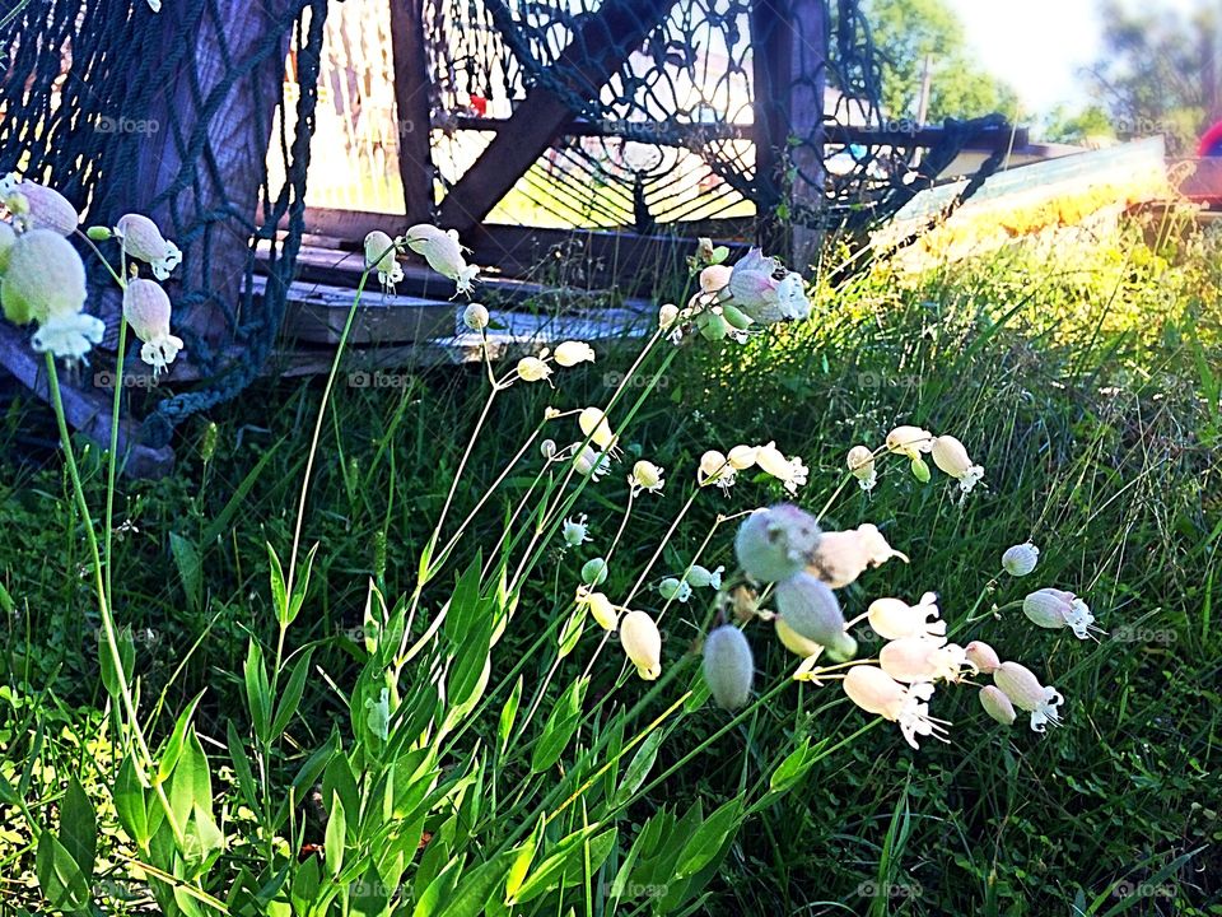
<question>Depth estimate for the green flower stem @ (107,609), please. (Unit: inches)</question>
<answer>approximately 12.6 inches</answer>
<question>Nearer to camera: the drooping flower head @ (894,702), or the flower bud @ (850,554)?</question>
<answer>the flower bud</answer>
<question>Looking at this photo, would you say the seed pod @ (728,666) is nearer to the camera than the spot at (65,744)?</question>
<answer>yes</answer>
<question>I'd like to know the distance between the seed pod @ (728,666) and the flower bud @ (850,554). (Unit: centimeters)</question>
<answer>approximately 2.8 centimeters</answer>
